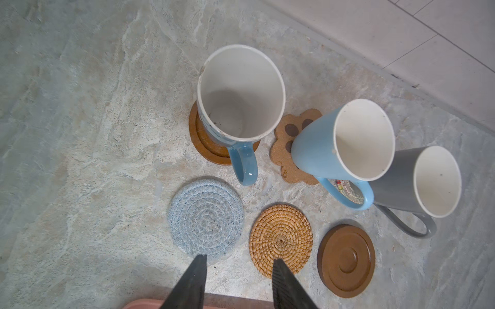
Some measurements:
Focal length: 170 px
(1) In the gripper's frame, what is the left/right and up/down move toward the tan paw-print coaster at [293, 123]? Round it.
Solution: Right 9 centimeters, then up 1 centimeter
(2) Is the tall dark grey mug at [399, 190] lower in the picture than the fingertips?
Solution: No
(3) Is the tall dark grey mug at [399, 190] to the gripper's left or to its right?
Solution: Right
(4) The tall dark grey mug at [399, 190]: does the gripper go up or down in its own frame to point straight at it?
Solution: Down
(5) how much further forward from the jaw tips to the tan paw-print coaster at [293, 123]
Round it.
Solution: 22 centimeters
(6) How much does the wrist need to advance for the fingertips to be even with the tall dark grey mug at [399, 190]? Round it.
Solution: 12 centimeters
